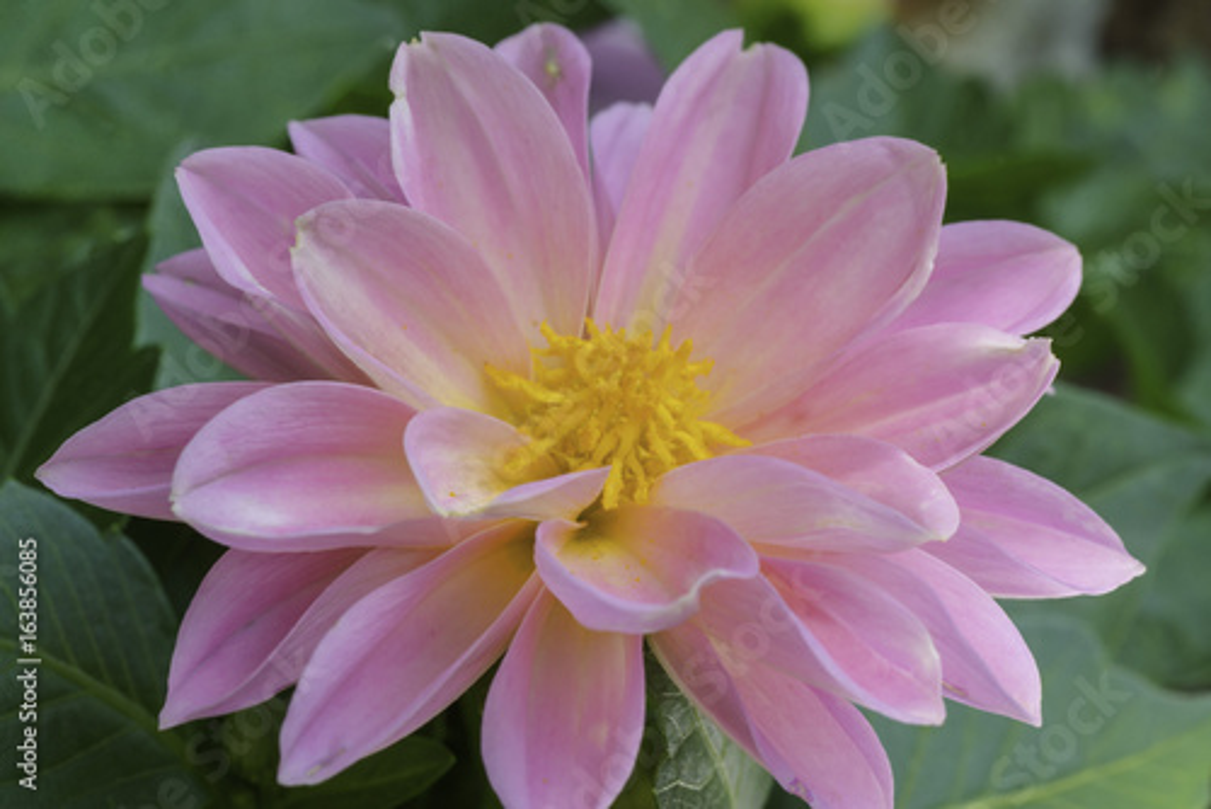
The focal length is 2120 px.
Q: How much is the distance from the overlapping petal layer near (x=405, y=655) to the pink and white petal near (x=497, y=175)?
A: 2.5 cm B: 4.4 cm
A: B
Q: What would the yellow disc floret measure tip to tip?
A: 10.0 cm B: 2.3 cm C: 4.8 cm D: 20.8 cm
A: B
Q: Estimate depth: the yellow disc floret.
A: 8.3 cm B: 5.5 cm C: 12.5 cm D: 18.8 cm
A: D
